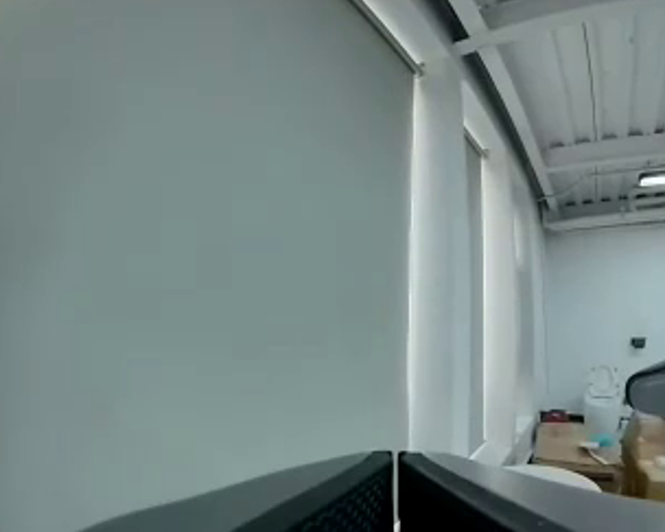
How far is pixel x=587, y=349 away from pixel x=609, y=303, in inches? ~24.1 in
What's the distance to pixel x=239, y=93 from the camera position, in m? ~0.752 m
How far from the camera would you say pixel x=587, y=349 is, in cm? ~303.5 cm
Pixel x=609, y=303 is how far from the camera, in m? ~2.953 m
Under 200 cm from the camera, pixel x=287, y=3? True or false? True
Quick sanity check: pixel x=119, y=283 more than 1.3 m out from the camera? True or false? False
